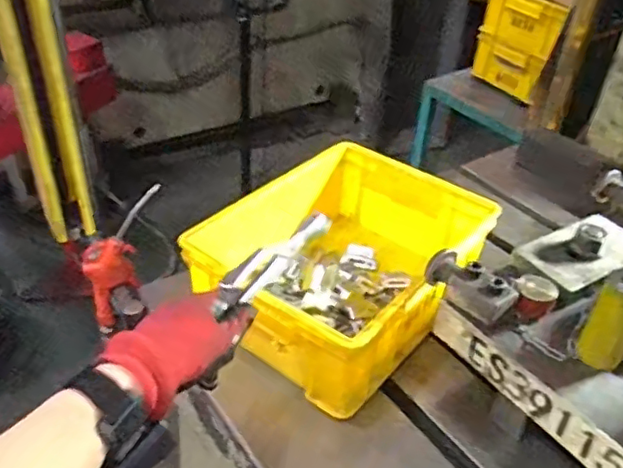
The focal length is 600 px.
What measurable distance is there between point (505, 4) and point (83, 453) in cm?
149.1

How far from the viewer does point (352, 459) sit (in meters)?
0.636

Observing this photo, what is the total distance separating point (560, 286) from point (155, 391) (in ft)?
1.386

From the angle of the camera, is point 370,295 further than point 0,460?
Yes

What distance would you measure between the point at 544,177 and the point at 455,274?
1.743 ft

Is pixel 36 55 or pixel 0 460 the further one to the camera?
pixel 36 55

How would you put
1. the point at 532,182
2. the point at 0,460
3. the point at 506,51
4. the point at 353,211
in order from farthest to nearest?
the point at 506,51, the point at 532,182, the point at 353,211, the point at 0,460

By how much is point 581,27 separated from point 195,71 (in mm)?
1914

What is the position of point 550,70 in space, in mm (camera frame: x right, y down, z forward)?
(529, -362, 1336)

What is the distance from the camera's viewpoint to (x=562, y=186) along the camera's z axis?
1.039 meters

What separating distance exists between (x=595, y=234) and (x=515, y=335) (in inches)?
6.60

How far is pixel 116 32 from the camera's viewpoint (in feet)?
8.692

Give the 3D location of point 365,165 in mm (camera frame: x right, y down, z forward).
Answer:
(80, -101, 893)

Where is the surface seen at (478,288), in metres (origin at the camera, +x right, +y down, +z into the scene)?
(0.169, 0.055, 0.610)

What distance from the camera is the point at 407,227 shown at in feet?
2.911

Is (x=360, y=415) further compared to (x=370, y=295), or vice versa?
(x=370, y=295)

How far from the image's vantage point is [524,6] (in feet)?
4.937

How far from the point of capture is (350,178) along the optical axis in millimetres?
934

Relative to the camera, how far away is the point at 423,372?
0.726 metres

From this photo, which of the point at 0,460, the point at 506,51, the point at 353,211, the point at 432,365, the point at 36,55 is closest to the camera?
the point at 0,460

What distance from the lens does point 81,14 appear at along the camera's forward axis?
258.2cm

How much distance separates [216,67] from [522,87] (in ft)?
5.264

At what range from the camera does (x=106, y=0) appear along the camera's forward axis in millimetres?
2591
